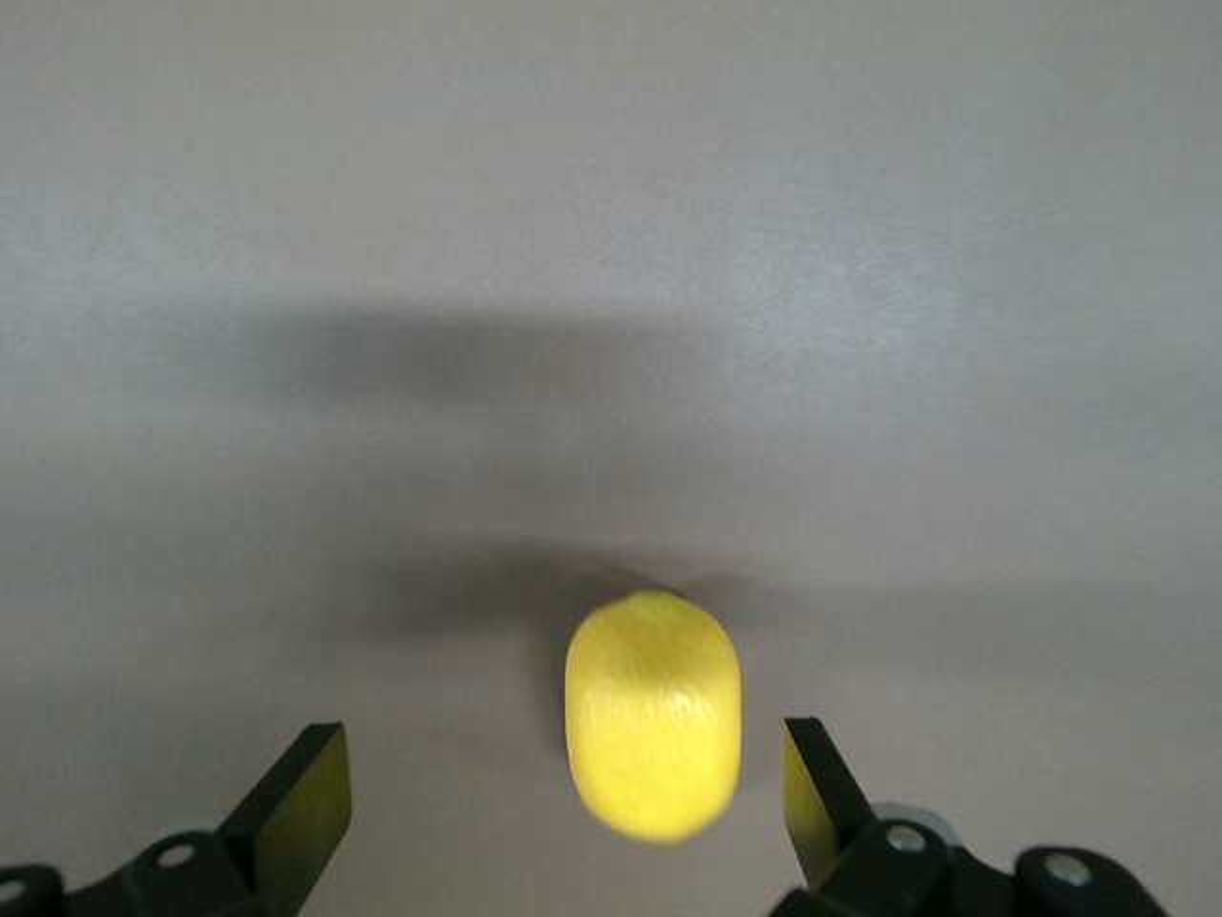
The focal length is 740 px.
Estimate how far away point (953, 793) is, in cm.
28.4
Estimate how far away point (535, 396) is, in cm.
26.6
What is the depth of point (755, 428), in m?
0.27
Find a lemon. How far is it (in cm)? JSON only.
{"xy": [652, 669], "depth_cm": 22.6}
